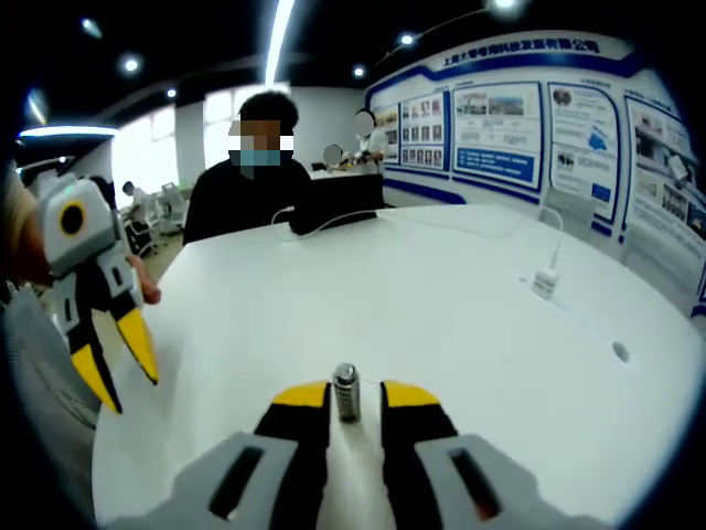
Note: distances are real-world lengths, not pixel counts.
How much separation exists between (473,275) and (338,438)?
0.294m

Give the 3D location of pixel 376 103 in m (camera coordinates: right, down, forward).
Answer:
(0.374, -3.134, 3.429)

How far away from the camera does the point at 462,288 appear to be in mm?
292

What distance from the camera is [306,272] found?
344 millimetres

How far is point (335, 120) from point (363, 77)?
1.164m

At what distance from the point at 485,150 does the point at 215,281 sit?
8.276 ft

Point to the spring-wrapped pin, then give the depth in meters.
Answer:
(348, 392), 0.118 meters

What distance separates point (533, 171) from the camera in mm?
1447

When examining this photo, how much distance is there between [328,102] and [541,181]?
4008mm

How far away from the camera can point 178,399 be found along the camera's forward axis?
0.136 meters

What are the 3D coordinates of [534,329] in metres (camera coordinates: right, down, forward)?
(0.208, 0.066, 0.207)

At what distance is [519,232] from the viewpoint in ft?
1.760

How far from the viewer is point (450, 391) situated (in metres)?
0.158

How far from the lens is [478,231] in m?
0.516

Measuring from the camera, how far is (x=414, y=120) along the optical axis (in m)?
2.706

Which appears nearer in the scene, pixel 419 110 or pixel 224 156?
pixel 419 110

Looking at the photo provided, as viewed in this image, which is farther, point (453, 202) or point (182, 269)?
point (453, 202)

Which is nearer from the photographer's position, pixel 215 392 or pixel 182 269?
pixel 215 392
